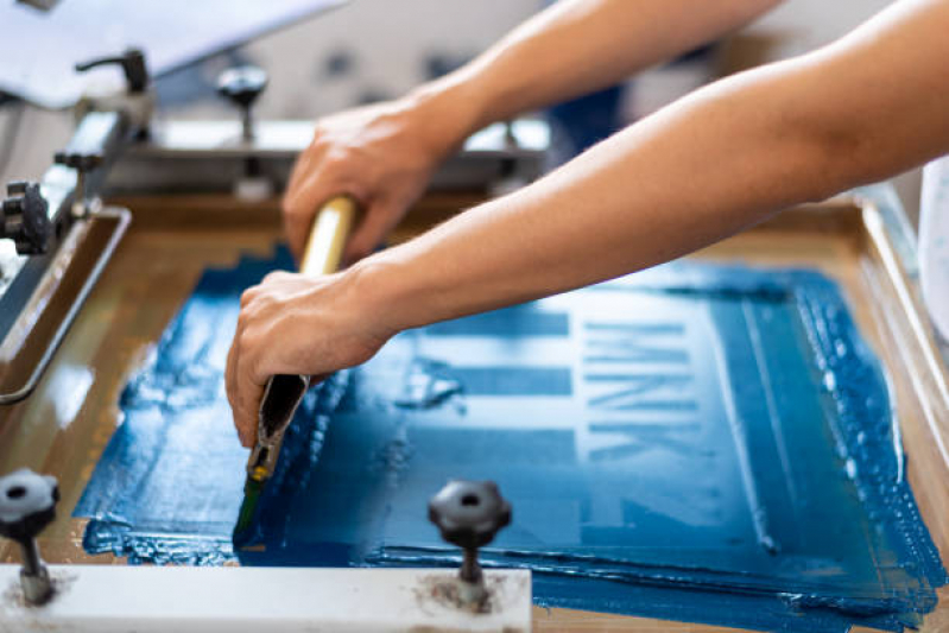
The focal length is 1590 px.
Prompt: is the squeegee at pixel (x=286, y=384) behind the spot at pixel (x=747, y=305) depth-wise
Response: No.

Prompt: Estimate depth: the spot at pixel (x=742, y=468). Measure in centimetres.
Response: I'd estimate 119.4 cm.

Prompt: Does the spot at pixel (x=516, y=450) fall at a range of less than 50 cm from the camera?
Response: No.

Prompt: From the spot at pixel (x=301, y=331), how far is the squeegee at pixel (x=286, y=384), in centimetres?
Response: Estimated: 5.2 cm.

